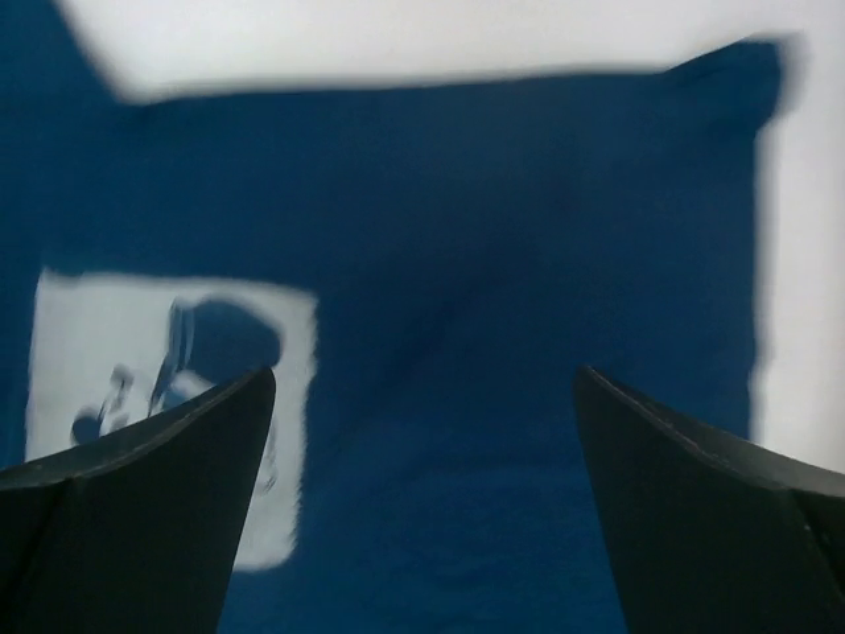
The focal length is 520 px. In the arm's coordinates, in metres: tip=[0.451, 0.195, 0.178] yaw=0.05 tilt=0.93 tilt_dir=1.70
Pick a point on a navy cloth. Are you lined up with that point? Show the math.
Navy cloth: pixel (489, 238)
Going straight down, the gripper lands at: (451, 365)
Error right in the picture ~ 0.023 m
Error up in the picture ~ 0.076 m
Picture right, in the arm's axes = (cos(yaw), sin(yaw)) = (cos(0.05), sin(0.05)) = (0.999, 0.050)
Picture up, in the arm's axes = (-sin(yaw), cos(yaw)) = (-0.050, 0.999)
Move = error right * picture right + error up * picture up = 0.023 * (0.999, 0.050) + 0.076 * (-0.050, 0.999) = (0.019, 0.077) m
Goal = tip + move = (0.451, 0.195) + (0.019, 0.077) = (0.470, 0.272) m
Length of the move = sqrt(0.019**2 + 0.077**2) = 0.079 m
Lined up (within 0.02 m)? 0.079 >= 0.02, so no
